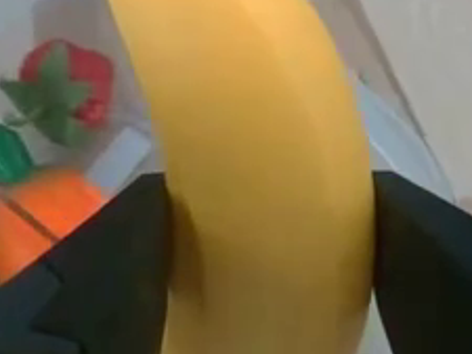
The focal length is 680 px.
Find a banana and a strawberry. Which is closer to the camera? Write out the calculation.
Banana: pixel (240, 74), depth ≈ 8.9 cm
Strawberry: pixel (59, 95), depth ≈ 20.7 cm
Depths: 8.9 < 20.7
Closer to the camera: banana
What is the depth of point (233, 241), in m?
0.092
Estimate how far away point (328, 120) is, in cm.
8.9
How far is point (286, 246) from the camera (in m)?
0.090
